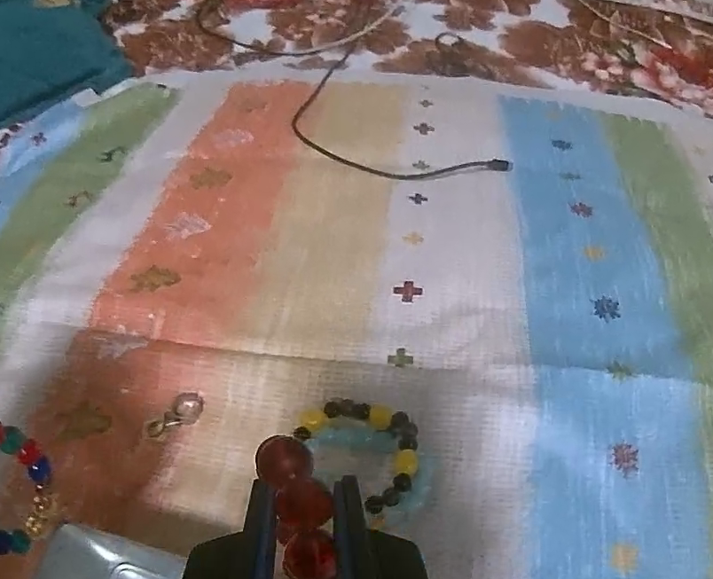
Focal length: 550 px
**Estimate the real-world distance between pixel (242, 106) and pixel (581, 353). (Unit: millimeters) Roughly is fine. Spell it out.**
Four hundred forty-eight millimetres.

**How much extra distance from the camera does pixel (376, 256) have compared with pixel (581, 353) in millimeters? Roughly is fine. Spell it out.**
Seventy-five millimetres.

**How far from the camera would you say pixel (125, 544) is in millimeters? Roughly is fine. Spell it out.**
Two hundred one millimetres.

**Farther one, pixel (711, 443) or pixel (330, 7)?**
Pixel (330, 7).

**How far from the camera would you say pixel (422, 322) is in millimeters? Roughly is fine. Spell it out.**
Three hundred fifty-six millimetres.

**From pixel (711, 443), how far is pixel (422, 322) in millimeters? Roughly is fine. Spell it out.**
Two hundred eight millimetres.

